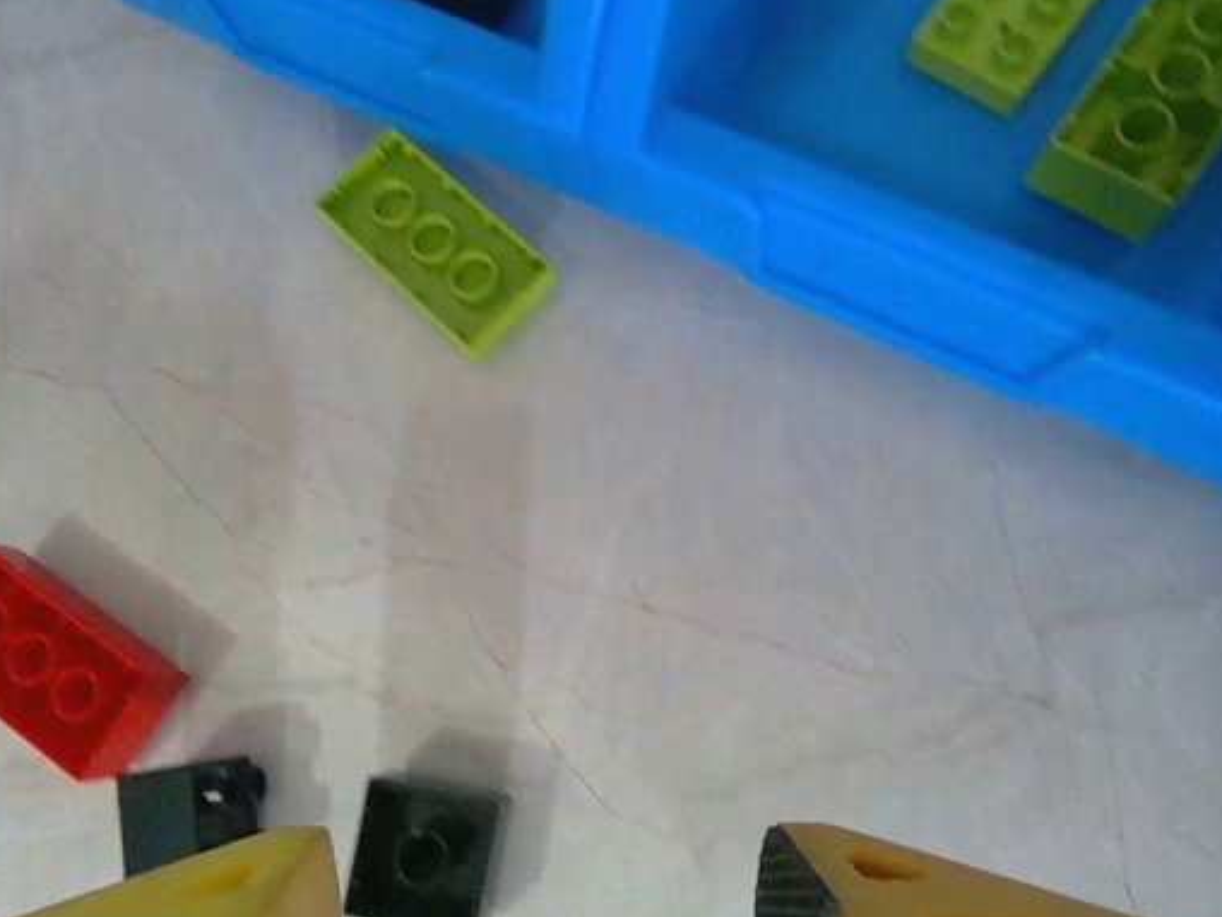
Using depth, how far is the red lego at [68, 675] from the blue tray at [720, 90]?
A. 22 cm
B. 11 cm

A

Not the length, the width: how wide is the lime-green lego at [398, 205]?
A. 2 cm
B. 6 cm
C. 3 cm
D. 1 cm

C

